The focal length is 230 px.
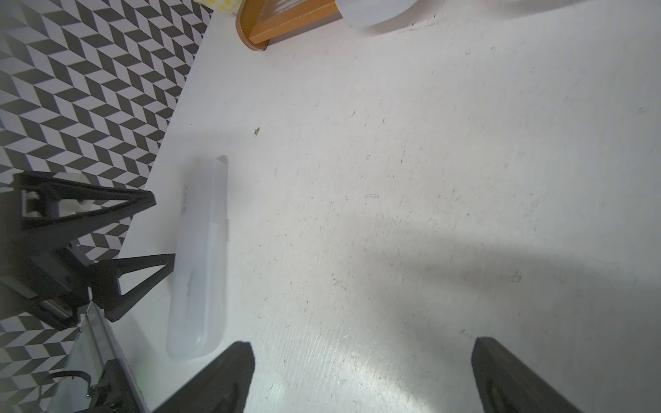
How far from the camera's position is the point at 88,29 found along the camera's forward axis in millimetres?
415

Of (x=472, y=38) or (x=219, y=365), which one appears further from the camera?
(x=472, y=38)

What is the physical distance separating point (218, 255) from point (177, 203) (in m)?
0.14

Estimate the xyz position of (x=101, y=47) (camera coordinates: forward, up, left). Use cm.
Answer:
(43.0, 28.6, 44.3)

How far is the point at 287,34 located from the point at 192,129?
214 mm

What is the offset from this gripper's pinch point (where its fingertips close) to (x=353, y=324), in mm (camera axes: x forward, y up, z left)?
(60, -19, -5)

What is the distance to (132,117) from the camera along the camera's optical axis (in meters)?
0.48

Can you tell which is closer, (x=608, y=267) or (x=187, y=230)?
(x=608, y=267)

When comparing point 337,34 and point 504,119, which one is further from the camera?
point 337,34

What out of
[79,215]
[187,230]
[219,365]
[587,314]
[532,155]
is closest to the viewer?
[219,365]

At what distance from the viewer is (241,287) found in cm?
22.0

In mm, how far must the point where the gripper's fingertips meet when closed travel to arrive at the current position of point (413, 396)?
64

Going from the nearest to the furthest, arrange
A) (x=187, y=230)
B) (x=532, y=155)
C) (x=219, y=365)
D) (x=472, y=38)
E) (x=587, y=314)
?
(x=219, y=365), (x=587, y=314), (x=532, y=155), (x=472, y=38), (x=187, y=230)

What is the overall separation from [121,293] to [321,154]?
0.27 metres

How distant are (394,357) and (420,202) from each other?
3.51 inches

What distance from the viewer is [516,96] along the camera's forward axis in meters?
0.14

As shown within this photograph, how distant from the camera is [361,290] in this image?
0.16m

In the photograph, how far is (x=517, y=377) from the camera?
0.218 ft

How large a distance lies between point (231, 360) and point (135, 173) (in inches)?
23.09

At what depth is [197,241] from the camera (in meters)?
0.28

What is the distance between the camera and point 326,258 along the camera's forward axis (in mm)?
178

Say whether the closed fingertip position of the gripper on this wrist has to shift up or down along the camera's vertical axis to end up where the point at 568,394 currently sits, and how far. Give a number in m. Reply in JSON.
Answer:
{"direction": "down", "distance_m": 0.021}

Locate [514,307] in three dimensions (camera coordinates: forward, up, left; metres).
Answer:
(0.113, -0.043, -0.086)

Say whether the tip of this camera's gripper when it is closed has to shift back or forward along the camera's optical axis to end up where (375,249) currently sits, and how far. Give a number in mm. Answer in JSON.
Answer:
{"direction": "forward", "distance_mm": 65}

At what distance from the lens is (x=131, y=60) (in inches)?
18.22

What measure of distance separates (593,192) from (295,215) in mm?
185

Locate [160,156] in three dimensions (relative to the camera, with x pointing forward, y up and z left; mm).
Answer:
(428, 97, 332)
